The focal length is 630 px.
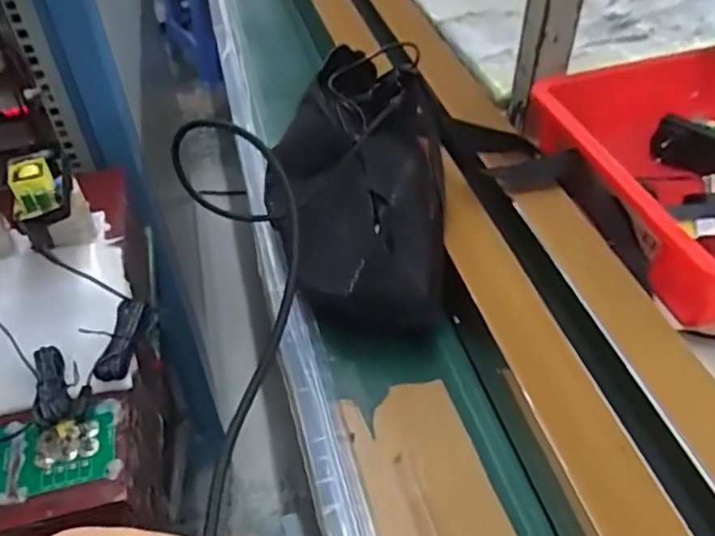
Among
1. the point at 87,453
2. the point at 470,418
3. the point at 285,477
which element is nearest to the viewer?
the point at 87,453

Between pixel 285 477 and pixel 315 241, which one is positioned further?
pixel 285 477

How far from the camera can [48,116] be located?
0.738 metres

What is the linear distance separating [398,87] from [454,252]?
15.3cm

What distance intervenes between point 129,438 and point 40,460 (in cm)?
6.2

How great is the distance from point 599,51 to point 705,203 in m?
0.335

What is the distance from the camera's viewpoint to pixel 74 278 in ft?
1.818

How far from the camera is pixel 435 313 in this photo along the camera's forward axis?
510 millimetres

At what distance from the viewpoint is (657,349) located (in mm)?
488

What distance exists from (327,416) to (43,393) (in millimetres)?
206

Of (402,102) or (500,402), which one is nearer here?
(500,402)

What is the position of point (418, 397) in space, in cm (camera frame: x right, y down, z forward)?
(4.5, 9.7, 47.7)

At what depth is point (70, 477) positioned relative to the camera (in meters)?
0.430

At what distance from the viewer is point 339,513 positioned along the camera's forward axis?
1.371ft

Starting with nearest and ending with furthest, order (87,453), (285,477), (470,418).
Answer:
(87,453)
(470,418)
(285,477)

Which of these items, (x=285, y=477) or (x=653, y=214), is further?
(x=285, y=477)

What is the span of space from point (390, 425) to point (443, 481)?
0.052 metres

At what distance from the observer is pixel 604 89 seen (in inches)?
25.24

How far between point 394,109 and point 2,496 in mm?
416

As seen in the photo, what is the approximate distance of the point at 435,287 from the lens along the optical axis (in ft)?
1.672

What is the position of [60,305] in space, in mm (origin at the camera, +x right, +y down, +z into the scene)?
(-271, 34, 563)

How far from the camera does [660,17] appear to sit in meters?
0.856

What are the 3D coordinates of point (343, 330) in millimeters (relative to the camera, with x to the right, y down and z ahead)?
(-12, 51, 516)
